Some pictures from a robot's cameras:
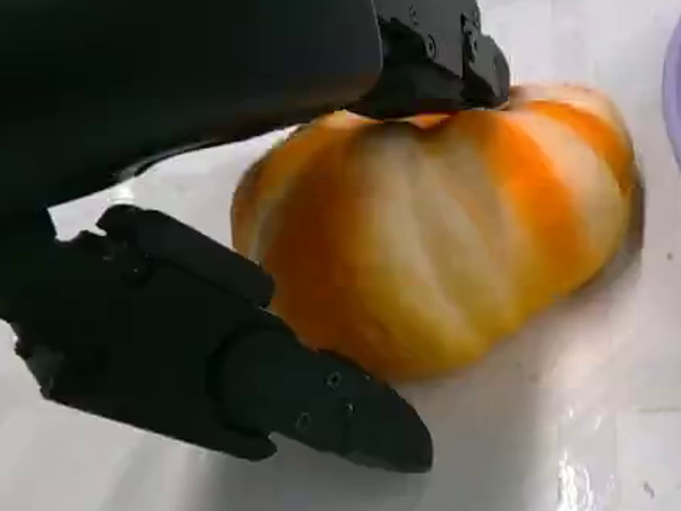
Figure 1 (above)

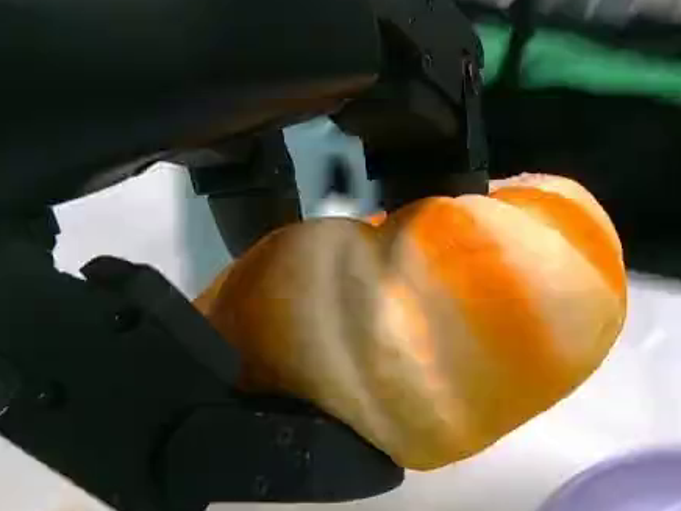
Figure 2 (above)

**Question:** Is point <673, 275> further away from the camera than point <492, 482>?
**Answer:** yes

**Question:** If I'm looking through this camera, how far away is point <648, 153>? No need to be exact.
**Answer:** 66 centimeters

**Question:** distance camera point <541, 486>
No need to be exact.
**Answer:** 23 centimeters

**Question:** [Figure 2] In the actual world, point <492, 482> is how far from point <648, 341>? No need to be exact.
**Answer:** 17 centimeters

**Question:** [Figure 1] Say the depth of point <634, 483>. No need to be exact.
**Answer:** 12 centimeters

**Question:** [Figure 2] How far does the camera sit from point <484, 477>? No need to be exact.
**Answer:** 23 centimeters

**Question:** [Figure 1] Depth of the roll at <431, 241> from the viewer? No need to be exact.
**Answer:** 13 centimeters

